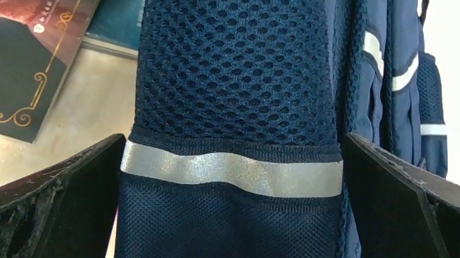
Query: Does the blue book near x=111, y=37 appear on the left or right relative to the tool tip?
Result: Left.
Query: Compute the depth of the blue book near x=111, y=37 in camera coordinates. Use centimetres.
Result: 24.7cm.
Query: How far are the tips of the gripper jaws from the bag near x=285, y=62? Use centimetres.
Result: 4.7cm.
